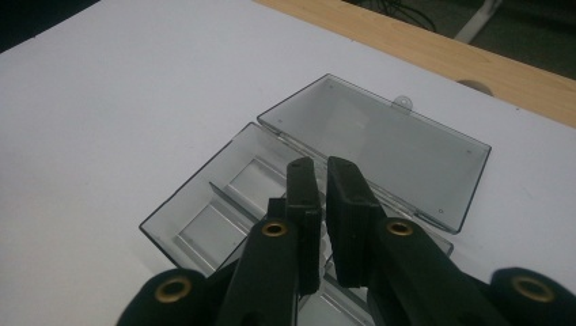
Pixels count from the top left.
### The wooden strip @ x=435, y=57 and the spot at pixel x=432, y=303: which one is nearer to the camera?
The spot at pixel x=432, y=303.

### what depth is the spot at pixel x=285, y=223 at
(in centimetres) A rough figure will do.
7 centimetres.

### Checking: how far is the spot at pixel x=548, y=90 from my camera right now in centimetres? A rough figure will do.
32 centimetres.

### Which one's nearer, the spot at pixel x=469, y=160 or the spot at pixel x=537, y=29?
The spot at pixel x=469, y=160.

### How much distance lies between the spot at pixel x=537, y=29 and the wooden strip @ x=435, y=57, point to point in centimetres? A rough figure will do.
163 centimetres.

